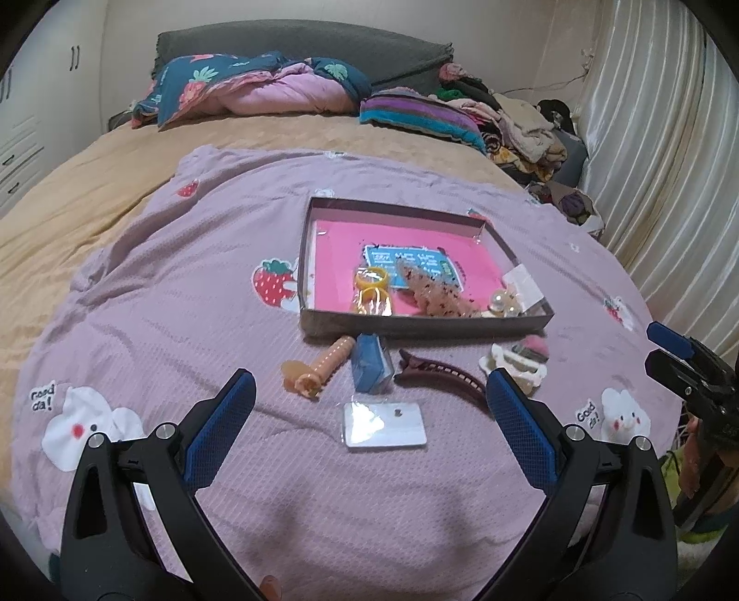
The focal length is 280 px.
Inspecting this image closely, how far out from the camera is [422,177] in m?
0.633

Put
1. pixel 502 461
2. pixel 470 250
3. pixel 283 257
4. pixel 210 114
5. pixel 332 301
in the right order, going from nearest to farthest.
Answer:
pixel 502 461, pixel 332 301, pixel 283 257, pixel 470 250, pixel 210 114

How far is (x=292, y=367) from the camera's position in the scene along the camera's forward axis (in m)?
0.215

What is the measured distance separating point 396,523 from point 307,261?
0.945ft

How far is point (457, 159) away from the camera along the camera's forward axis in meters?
0.902

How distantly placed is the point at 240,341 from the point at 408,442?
0.171 m

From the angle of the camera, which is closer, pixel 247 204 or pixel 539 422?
pixel 539 422

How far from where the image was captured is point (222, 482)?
152 millimetres

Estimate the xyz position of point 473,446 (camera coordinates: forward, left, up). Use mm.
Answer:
(209, -91, -131)

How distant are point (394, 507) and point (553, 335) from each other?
30.4 cm

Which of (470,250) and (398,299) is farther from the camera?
(470,250)

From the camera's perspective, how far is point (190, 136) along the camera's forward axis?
0.741 meters

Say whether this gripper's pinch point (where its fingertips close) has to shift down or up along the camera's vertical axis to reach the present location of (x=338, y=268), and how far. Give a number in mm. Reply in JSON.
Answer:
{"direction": "up", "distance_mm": 67}

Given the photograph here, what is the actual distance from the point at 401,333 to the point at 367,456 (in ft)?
0.400

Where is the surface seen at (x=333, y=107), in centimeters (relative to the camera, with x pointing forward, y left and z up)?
(110.2, 16.2, 86.2)

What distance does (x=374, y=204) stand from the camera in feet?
1.380

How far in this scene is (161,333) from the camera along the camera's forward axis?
224 millimetres

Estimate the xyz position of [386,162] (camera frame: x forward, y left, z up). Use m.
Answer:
(0.649, -0.043, 0.326)

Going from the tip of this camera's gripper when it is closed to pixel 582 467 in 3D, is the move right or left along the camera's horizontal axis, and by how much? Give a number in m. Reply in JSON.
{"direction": "right", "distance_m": 0.056}

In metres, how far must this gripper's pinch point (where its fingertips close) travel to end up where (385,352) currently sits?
0.111

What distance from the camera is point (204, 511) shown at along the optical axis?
0.133 metres

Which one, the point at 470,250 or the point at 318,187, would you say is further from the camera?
the point at 318,187

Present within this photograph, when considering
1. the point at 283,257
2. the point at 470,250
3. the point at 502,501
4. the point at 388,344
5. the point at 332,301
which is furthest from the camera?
the point at 470,250

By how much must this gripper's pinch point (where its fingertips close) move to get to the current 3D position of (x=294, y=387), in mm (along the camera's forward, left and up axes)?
(92, 61, -42)

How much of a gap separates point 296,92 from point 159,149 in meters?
0.647

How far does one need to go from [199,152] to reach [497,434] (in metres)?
0.748

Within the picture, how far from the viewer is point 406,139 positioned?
963 millimetres
